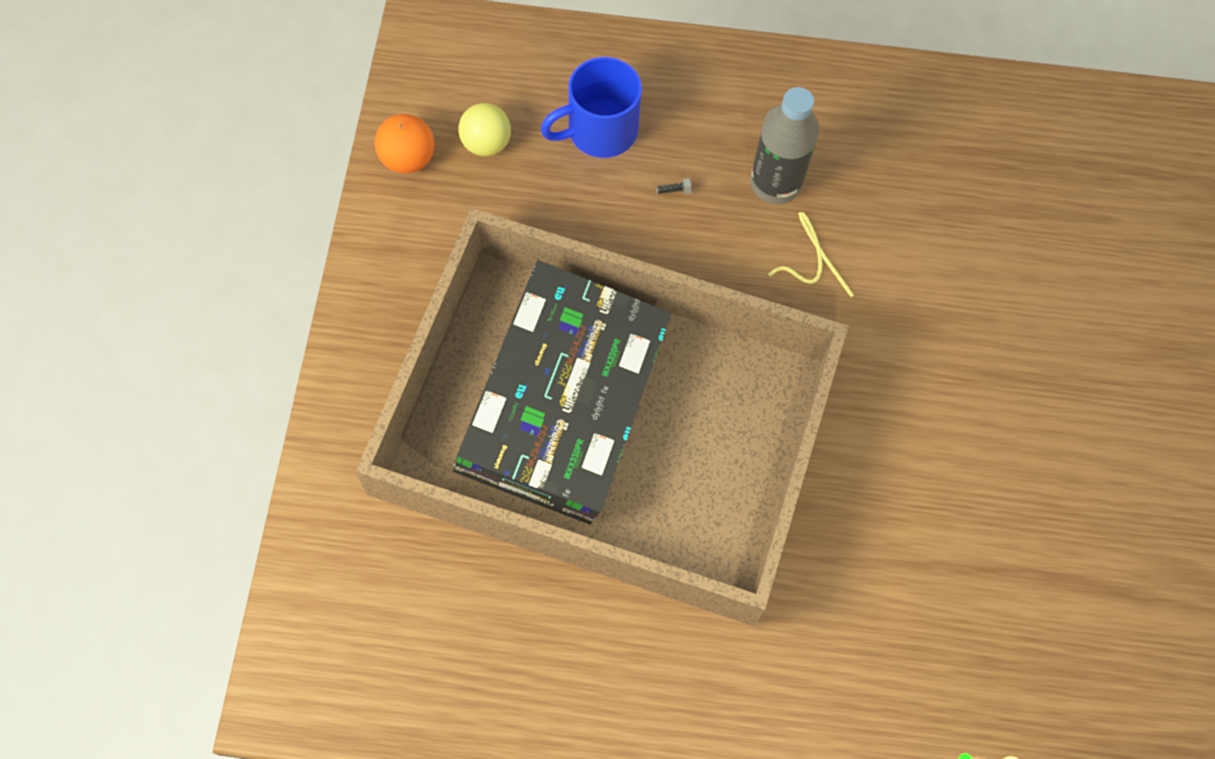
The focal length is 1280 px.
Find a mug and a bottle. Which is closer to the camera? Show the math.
Mug: pixel (600, 97), depth ≈ 144.1 cm
Bottle: pixel (785, 148), depth ≈ 130.2 cm
Compare the depths: 130.2 < 144.1
Closer to the camera: bottle
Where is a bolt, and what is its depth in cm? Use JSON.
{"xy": [676, 187], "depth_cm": 139.4}
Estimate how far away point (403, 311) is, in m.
1.34
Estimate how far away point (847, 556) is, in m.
1.25
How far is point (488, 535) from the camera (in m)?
1.25
